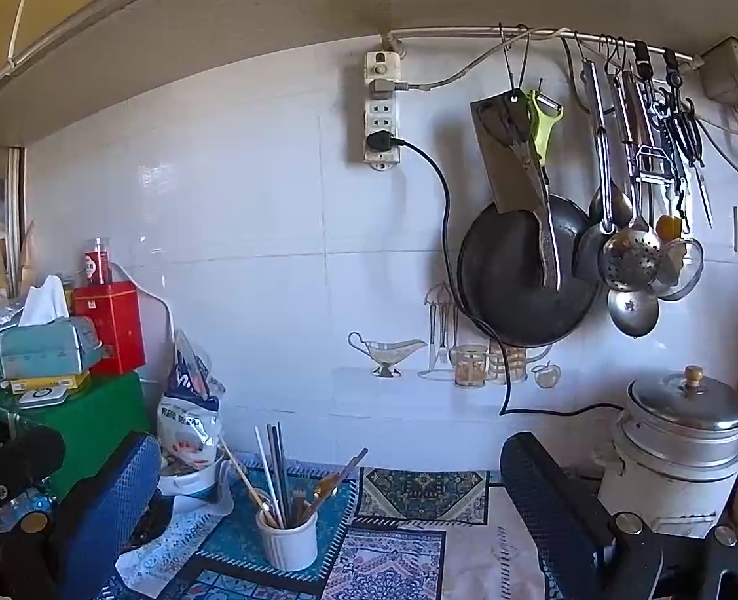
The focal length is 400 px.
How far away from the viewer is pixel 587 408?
0.630 m

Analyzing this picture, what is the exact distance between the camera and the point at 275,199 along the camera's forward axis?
26.61 inches

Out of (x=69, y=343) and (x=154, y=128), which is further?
(x=154, y=128)

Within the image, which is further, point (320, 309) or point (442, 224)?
point (320, 309)

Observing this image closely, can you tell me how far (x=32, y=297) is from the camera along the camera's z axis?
57.8 cm

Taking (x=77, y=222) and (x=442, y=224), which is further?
(x=77, y=222)

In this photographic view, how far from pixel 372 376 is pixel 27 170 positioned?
1082mm

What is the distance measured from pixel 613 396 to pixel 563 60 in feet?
1.922

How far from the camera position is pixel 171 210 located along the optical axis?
2.349 ft

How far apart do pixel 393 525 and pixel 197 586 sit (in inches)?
13.83

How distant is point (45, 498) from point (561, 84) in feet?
3.699

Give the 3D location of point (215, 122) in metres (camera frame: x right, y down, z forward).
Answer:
(-0.280, -0.341, 0.672)

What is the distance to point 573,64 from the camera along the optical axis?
533 mm

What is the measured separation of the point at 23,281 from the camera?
2.280 ft

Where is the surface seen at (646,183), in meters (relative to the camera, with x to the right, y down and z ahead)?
(0.429, -0.182, 0.494)

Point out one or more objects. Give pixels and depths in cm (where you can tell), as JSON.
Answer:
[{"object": "white rice cooker", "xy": [673, 447]}, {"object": "wok", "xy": [525, 277], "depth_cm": 54.7}, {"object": "utensils", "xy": [277, 474], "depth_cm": 58.8}]

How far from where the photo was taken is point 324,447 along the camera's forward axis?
2.406ft

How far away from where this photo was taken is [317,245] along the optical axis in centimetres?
67.6
